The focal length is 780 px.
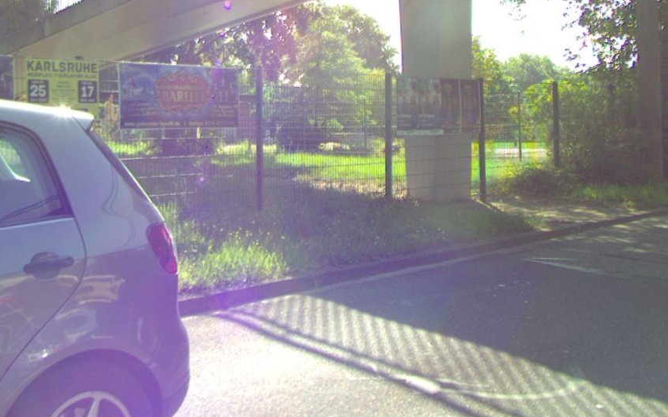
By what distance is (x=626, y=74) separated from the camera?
17.1m

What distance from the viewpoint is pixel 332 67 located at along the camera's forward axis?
42.5 m

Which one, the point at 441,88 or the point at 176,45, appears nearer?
the point at 441,88

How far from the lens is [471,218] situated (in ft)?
32.1

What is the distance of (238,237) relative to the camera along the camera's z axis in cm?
807

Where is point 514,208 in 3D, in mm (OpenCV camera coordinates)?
(2607, -25, 12196)

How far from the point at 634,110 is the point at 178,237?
474 inches

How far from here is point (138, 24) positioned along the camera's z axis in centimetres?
1767

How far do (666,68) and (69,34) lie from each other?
43.4ft

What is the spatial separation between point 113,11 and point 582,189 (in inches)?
402

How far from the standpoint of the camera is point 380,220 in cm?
928

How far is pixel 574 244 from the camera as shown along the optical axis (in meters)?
9.43

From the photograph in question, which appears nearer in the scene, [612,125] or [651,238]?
[651,238]

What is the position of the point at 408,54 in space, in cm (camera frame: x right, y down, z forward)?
(122, -249, 1321)

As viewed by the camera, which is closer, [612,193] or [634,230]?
[634,230]

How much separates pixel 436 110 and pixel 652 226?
10.6ft

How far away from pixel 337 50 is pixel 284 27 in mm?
22653

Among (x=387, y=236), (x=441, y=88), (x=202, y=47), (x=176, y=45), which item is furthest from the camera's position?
(x=202, y=47)

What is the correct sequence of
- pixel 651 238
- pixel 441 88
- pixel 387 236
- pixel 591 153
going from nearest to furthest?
1. pixel 387 236
2. pixel 651 238
3. pixel 441 88
4. pixel 591 153

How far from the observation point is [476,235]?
9.14 metres

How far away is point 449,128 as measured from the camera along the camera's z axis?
486 inches

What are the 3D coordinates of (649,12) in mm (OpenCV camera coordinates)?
(5891, -3623, 15619)

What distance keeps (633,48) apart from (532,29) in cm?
558
